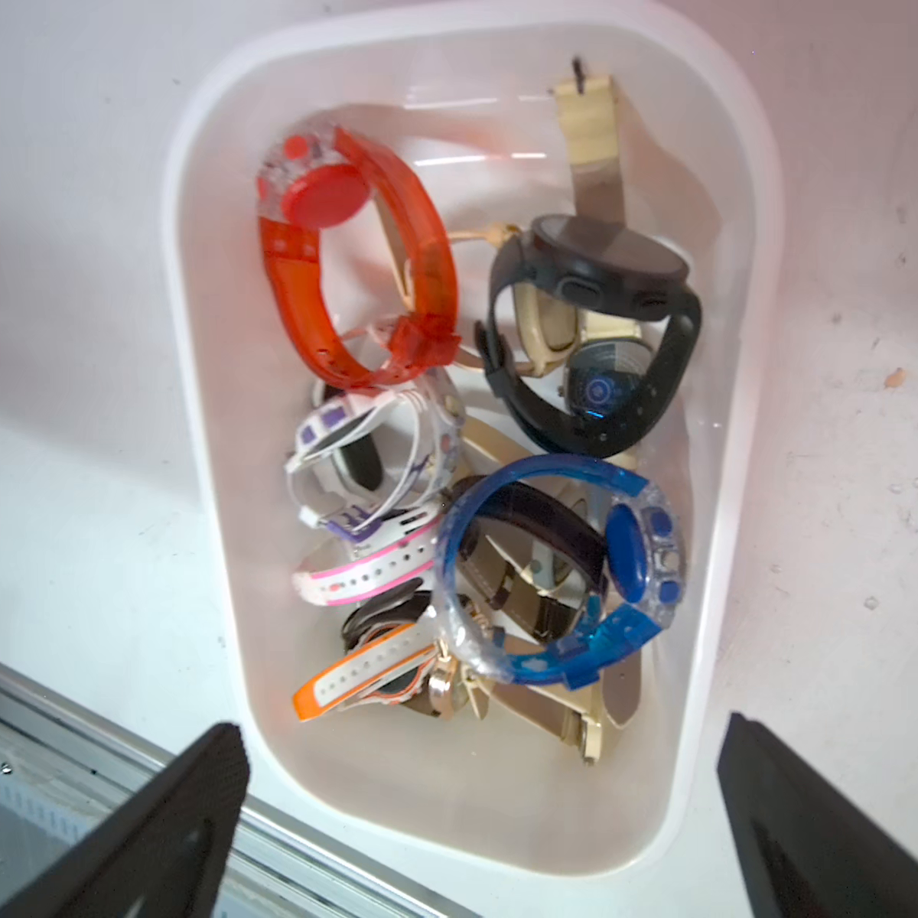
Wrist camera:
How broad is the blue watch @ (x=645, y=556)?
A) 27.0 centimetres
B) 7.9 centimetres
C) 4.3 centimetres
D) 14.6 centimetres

B)

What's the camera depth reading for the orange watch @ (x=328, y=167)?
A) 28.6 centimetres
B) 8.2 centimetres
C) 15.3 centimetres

C)

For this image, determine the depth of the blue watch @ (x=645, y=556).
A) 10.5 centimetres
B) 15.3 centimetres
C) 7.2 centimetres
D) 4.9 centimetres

B)

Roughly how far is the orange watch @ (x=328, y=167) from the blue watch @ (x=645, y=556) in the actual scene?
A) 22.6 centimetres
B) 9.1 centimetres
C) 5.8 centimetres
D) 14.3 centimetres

D)

